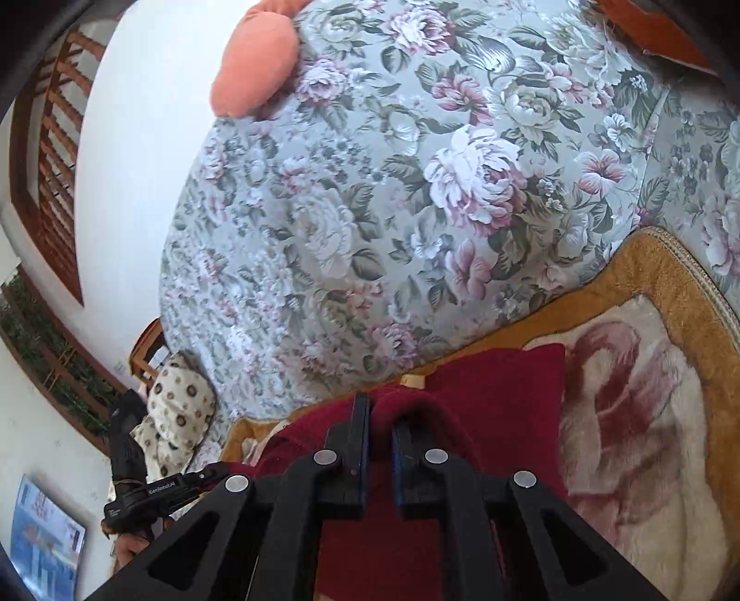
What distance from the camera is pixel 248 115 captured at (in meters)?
0.326

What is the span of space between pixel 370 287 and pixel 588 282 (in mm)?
286

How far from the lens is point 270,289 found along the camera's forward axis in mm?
509

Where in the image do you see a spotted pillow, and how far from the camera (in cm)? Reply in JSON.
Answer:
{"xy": [181, 407], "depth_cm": 66.2}

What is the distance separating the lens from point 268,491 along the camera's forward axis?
68mm

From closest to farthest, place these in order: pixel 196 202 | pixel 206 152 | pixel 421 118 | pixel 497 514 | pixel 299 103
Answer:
pixel 497 514 → pixel 421 118 → pixel 299 103 → pixel 206 152 → pixel 196 202

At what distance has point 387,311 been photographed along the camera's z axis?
0.394 meters

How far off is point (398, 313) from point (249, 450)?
61.0cm

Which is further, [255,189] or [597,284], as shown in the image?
[255,189]

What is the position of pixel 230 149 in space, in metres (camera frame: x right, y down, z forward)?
(-0.243, -0.305, 0.371)

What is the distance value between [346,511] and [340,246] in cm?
37.6

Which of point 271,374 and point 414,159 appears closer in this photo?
point 414,159

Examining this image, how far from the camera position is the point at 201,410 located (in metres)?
0.718

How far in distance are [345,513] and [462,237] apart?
30.7 cm

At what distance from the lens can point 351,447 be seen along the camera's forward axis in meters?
0.084

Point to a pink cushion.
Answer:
[255, 70]

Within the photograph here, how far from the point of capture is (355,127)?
11.95 inches

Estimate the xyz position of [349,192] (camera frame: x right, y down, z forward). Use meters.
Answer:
(-0.032, -0.185, 0.357)

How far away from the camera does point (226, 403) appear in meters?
0.769
